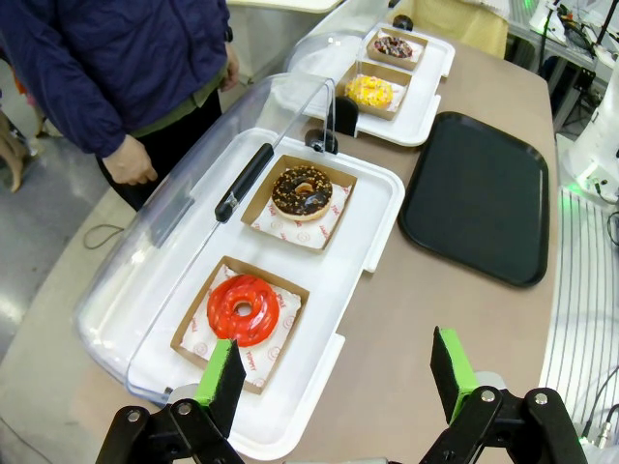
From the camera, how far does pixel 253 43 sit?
1.836m

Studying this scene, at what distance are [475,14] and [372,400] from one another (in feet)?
4.556

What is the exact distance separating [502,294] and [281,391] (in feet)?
1.133

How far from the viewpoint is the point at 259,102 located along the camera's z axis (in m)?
0.410

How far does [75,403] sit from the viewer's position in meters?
0.383

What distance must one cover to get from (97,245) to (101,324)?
1.577 m

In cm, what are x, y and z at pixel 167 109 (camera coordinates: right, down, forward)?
(-29.0, -26.1, 64.6)

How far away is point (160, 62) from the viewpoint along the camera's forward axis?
560mm

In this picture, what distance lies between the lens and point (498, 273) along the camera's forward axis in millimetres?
484

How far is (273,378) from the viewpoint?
0.407 meters

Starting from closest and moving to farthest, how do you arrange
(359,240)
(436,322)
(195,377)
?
(195,377) → (436,322) → (359,240)

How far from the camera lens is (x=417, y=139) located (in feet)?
1.945

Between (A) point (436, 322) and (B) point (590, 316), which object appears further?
(B) point (590, 316)

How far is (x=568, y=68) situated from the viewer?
143.6 cm

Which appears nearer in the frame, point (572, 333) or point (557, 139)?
point (572, 333)

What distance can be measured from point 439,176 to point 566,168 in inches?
20.17

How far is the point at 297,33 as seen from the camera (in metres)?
1.710

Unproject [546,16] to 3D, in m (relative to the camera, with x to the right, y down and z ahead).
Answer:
(1.170, -1.086, 1.187)

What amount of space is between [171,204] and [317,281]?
230 mm

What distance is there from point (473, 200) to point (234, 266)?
405mm

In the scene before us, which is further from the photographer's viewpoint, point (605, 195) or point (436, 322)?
point (605, 195)

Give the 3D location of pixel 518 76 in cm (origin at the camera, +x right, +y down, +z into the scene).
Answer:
(58.0, -44.4, 77.7)

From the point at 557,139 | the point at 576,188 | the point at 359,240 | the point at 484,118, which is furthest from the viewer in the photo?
the point at 557,139
